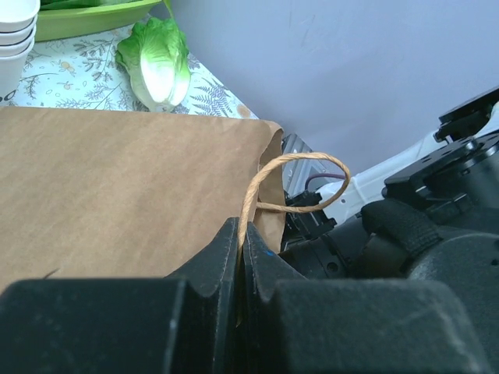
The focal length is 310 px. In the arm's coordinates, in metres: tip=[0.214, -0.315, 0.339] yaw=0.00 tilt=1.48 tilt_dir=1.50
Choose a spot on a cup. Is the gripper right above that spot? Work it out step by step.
Cup: at (18, 13)
Going straight down, the gripper lands at: (82, 319)
Offset right in the picture ≈ -0.164 m
Offset up in the picture ≈ 0.235 m
Picture right, in the arm's axes = (cos(yaw), sin(yaw)) = (cos(0.00), sin(0.00)) = (1.000, 0.000)
Picture up, in the arm's axes = (-sin(yaw), cos(yaw)) = (0.000, 1.000)
Move = offset right × picture right + offset up × picture up = -0.164 × (1.000, 0.000) + 0.235 × (0.000, 1.000) = (-0.164, 0.235) m
Goal = tip + move = (0.214, -0.315) + (-0.164, 0.235) = (0.050, -0.080) m
Length of the move = √((-0.164)² + 0.235²) = 0.287 m
Lined up (within 0.02 m)? 0.287 ≥ 0.02, so no
